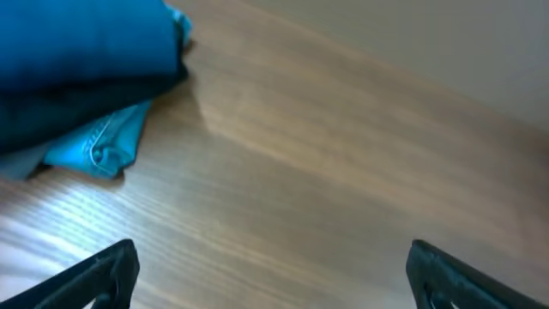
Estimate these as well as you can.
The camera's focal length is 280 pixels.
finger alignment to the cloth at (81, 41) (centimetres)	left 18.3, up 5.4
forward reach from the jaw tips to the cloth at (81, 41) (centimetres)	20.9
